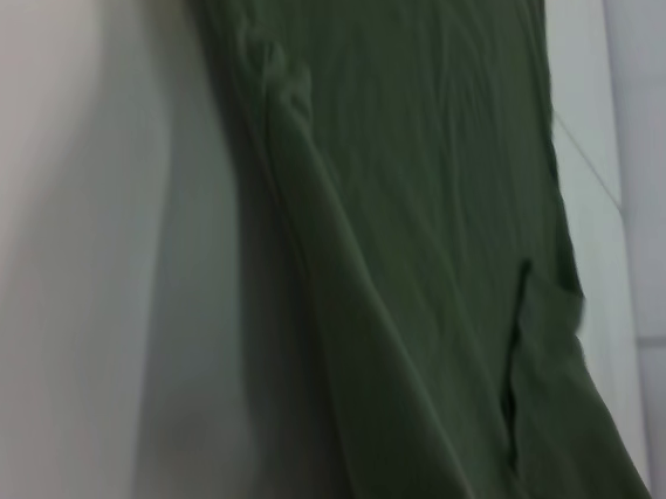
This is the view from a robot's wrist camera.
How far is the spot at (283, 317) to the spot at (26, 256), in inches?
4.4

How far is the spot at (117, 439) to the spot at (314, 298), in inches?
4.3

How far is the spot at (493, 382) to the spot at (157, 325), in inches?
11.2

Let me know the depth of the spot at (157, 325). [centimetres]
22.0

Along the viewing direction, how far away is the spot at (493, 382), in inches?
17.7

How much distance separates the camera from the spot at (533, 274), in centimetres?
55.5

